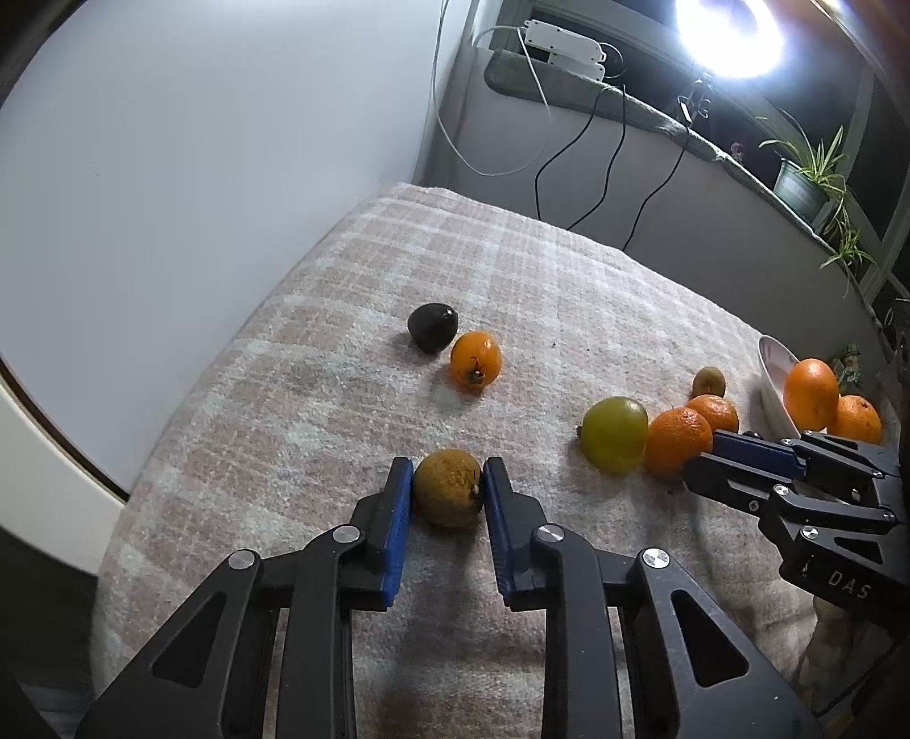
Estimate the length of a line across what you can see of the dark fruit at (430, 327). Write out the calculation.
True size ≈ 2.4 cm
Edges: (414, 340), (454, 310)
Size in pixels = √((454 - 414)² + (340 - 310)²) = 50 px
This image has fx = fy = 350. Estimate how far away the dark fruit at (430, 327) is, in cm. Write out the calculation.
Depth = focal length × true size / size in pixels = 350 × 2.4 / 50 = 16.8 cm
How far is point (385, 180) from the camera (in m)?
0.34
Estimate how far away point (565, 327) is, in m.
0.21
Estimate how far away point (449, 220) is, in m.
0.27
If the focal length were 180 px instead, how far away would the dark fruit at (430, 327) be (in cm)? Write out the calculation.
Depth = focal length × true size / size in pixels = 180 × 2.4 / 50 = 8.6 cm
